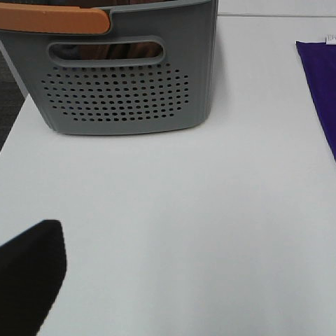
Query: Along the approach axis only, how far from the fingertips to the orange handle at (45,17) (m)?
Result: 0.248 metres.
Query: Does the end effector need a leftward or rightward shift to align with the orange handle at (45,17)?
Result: Left.
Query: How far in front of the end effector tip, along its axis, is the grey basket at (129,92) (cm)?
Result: 31.0 centimetres.
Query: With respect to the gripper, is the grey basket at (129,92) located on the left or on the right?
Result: Left.
